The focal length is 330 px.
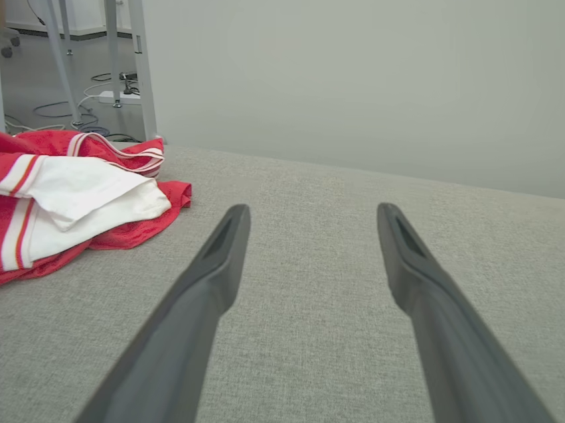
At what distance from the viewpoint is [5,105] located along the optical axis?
1.461 metres

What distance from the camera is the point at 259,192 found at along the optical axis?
380mm

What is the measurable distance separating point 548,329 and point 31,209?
0.434 m

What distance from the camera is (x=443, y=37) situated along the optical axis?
0.541 metres

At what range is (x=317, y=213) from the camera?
0.354 metres

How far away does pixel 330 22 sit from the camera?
56.2 cm

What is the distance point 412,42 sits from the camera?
555mm

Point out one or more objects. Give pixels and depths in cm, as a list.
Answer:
- garment (9, 223): 26.1 cm

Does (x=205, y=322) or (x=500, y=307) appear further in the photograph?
(x=500, y=307)

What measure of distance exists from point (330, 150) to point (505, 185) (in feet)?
1.286

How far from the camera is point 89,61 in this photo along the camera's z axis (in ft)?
6.976

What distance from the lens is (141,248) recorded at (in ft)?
0.965

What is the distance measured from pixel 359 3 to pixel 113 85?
136.6 centimetres

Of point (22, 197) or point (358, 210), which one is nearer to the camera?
point (22, 197)

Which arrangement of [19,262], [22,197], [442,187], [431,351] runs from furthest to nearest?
[442,187], [22,197], [19,262], [431,351]

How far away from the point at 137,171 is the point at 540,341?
1.271ft

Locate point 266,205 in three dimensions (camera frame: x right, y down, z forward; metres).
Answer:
(-0.017, -0.007, 0.357)

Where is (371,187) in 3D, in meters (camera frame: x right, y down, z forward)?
(0.116, -0.031, 0.416)
